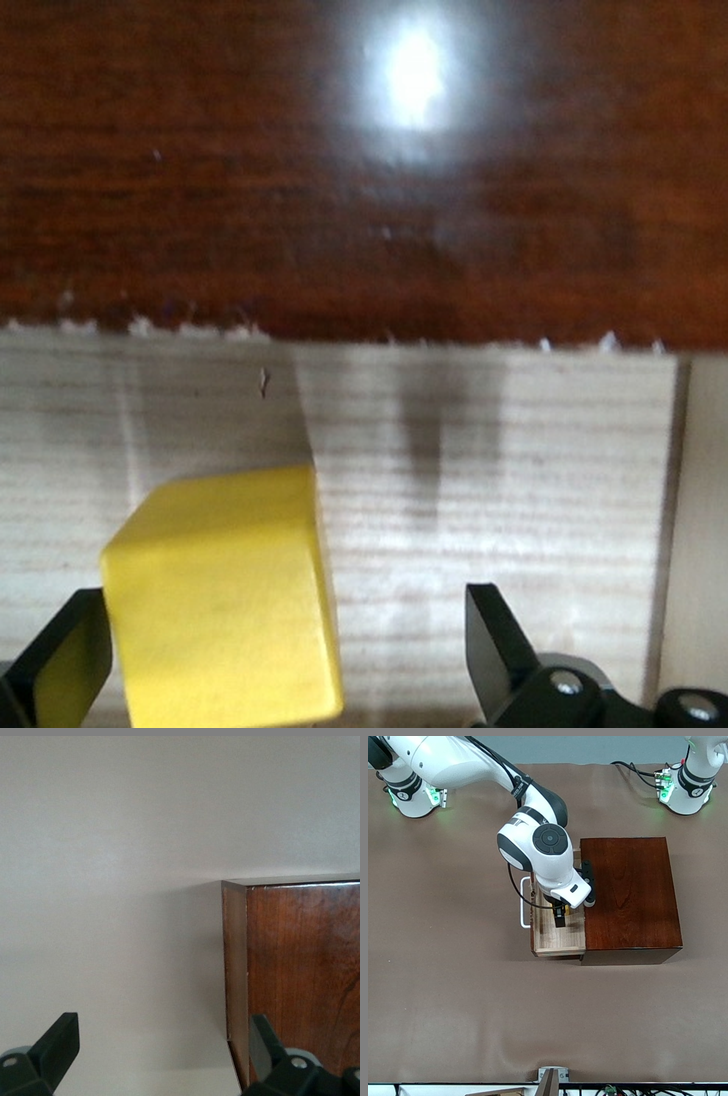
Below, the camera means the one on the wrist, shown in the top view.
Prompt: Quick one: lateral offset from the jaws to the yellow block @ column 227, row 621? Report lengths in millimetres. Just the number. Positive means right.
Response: -11

